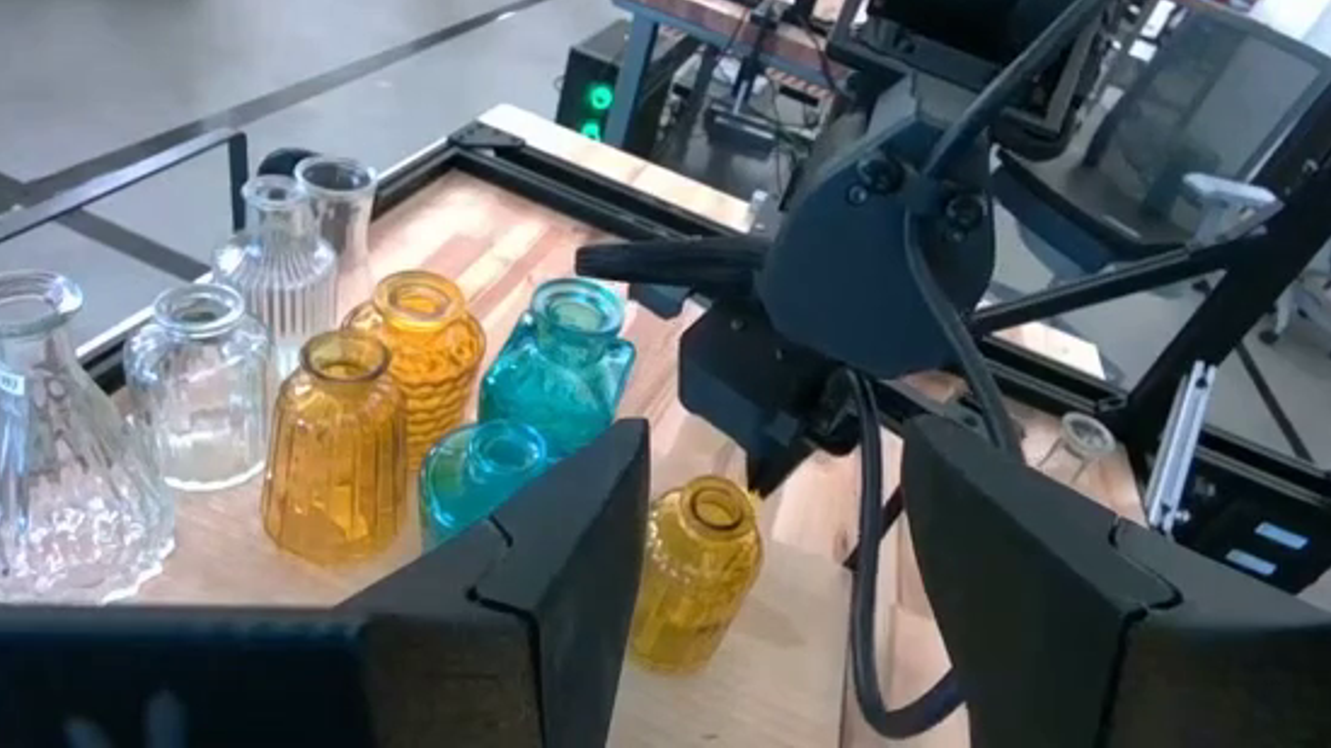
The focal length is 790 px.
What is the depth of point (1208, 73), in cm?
246.2
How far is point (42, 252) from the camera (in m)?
1.682
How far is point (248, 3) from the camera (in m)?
3.008
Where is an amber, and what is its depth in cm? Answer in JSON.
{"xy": [703, 531], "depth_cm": 32.1}
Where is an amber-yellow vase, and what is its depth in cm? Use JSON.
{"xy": [332, 497], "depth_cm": 35.4}
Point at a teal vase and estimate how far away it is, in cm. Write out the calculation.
Position in the image: (482, 461)
Endpoints: (422, 513), (524, 427)
Apparent size = sqrt((524 - 422)**2 + (513 - 427)**2) = 133 px
True size ~ 5.6 cm
Depth = focal length * true size / apparent size = 790 * 5.6 / 133 = 33.3 cm
